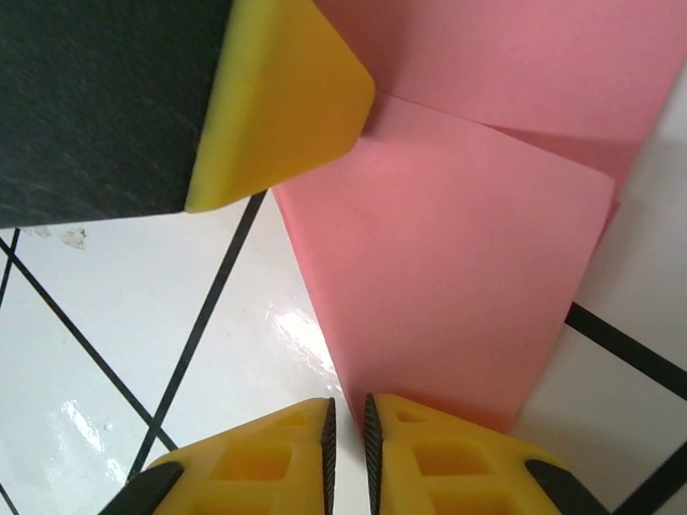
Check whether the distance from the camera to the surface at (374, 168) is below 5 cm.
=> nope
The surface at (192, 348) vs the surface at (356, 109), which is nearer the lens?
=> the surface at (356, 109)
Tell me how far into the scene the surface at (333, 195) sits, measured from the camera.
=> 9.7 cm
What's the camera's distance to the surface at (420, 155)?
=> 8.6 cm
